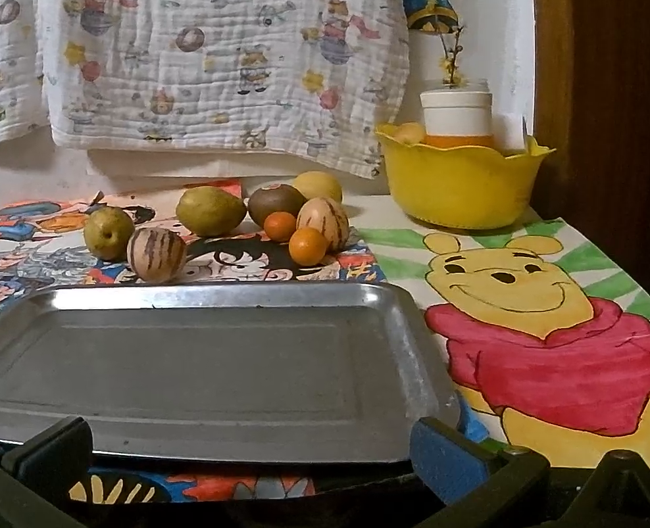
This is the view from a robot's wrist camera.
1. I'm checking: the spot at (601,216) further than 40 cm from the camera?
Yes
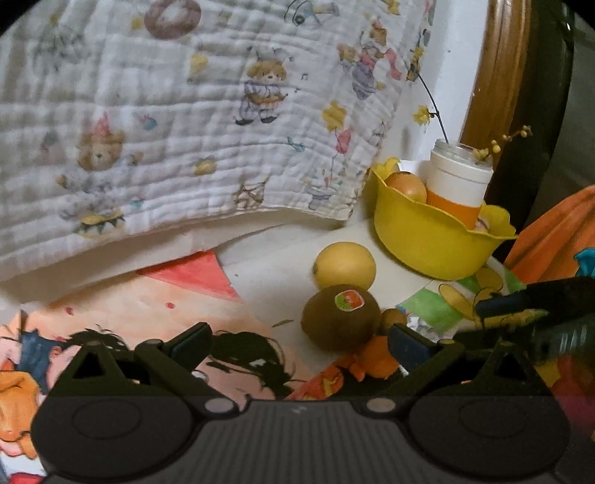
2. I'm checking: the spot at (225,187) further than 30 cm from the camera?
No
